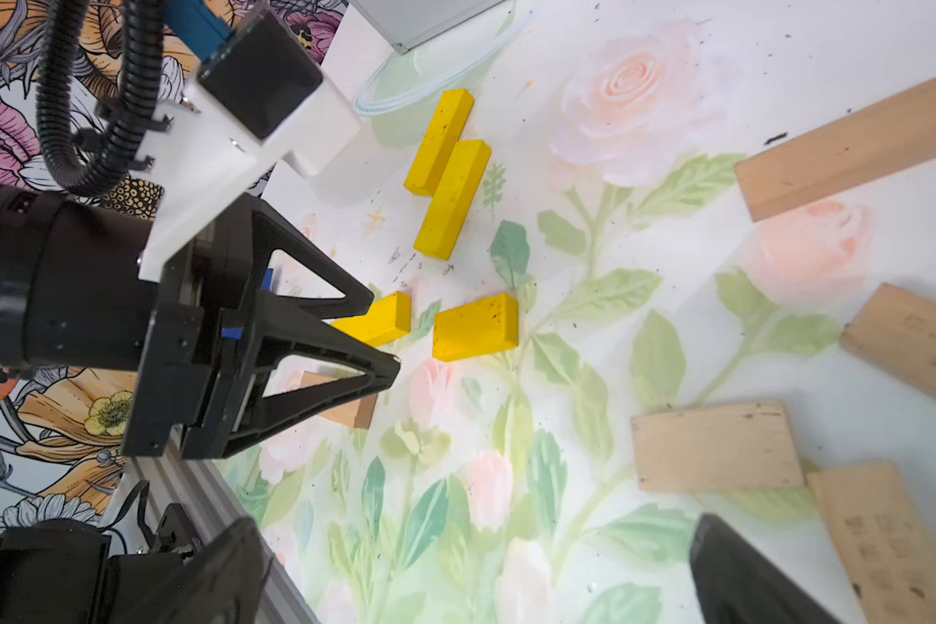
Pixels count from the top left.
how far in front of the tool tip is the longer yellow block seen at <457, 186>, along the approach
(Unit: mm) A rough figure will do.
269
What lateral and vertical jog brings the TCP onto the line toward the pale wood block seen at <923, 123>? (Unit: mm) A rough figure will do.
175 right, 63 up
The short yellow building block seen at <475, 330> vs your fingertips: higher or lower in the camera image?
higher
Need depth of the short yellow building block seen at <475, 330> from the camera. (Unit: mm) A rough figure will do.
278
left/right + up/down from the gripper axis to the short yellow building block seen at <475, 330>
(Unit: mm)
2 left, 63 down
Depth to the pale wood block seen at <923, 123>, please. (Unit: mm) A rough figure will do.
173
